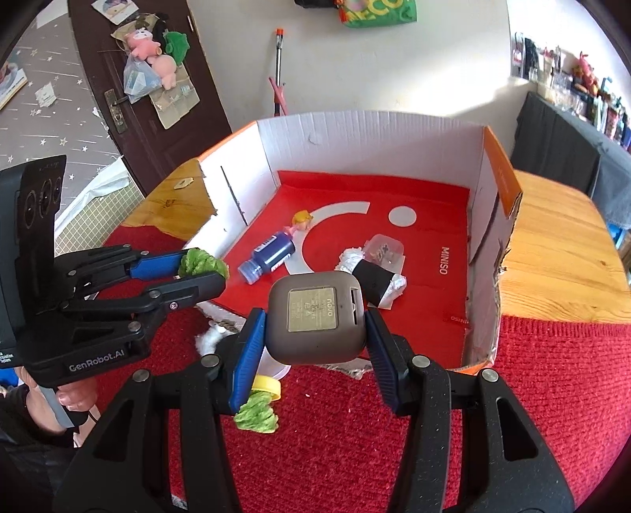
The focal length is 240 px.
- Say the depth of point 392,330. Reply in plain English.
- 17.5 centimeters or so.
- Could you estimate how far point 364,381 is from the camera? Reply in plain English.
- 16.0 centimeters or so.
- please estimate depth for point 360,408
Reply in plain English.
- I'd estimate 14.7 centimeters.
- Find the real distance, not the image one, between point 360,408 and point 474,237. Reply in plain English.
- My estimate is 19.2 centimeters.
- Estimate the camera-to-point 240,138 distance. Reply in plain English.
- I'd estimate 26.4 centimeters.
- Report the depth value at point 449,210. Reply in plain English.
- Close to 24.8 centimeters.
